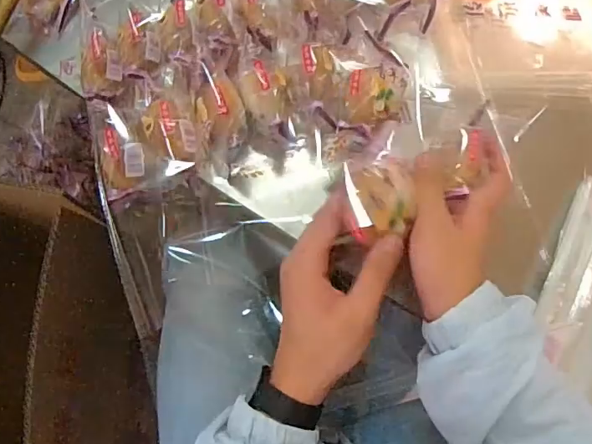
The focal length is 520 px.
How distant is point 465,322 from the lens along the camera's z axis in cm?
32.4

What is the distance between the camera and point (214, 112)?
0.405m

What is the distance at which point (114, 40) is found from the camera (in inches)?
16.02

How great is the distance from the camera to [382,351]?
0.516 metres

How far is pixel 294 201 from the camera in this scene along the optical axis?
0.460m

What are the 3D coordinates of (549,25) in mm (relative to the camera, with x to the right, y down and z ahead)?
(255, -222, 481)

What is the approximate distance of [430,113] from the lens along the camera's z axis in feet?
1.541

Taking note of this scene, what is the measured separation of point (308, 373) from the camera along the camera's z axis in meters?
0.341

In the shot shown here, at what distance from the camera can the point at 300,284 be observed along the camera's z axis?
0.353m

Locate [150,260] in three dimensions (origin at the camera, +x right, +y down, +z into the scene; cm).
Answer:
(-11.7, 2.6, 39.7)

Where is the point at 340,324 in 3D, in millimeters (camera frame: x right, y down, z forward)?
(29, 67, 337)

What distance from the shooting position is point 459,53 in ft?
1.559
